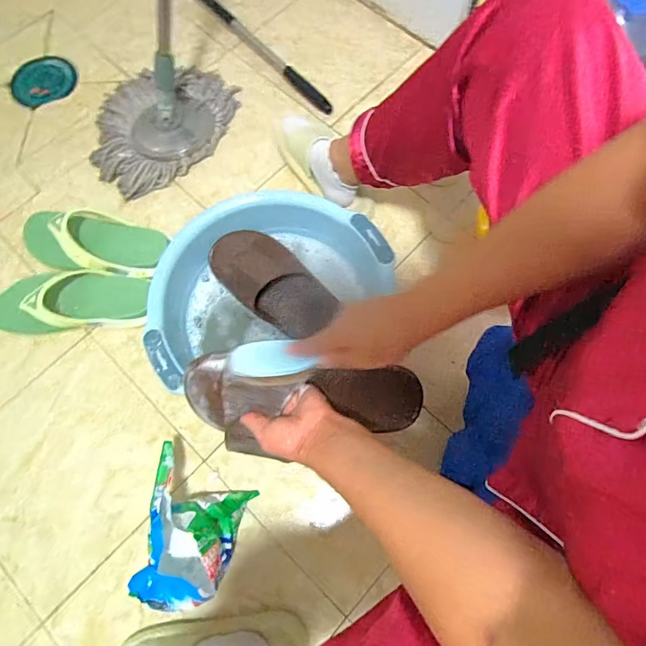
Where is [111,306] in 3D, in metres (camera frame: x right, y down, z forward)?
(-0.365, -0.028, 0.727)

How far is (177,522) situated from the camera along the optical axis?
1.879ft

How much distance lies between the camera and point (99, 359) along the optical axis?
73.1 cm

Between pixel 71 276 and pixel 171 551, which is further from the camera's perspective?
pixel 71 276

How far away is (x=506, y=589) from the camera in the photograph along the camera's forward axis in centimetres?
24.7

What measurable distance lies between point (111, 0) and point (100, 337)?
840 millimetres

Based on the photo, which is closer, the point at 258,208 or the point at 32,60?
the point at 258,208

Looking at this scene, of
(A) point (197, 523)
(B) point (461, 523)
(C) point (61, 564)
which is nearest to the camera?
(B) point (461, 523)

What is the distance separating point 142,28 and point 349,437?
107.7 cm

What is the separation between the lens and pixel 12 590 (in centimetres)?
61.9

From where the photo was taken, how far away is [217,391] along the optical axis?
0.532 meters

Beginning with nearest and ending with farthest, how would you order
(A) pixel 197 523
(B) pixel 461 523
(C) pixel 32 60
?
1. (B) pixel 461 523
2. (A) pixel 197 523
3. (C) pixel 32 60

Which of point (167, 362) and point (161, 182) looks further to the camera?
point (161, 182)

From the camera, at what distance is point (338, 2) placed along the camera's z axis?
40.41 inches

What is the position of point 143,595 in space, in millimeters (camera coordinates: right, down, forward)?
(-223, 338, 525)

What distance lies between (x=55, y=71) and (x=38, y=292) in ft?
1.933

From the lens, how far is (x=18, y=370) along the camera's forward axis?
2.375 feet

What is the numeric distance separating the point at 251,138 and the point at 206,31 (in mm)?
340

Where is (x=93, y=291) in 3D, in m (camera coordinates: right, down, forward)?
(-0.392, -0.055, 0.721)

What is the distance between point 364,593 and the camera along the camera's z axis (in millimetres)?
628

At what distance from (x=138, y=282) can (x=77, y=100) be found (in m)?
0.480

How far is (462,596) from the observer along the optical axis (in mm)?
254

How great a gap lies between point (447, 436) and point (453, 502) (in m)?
0.409
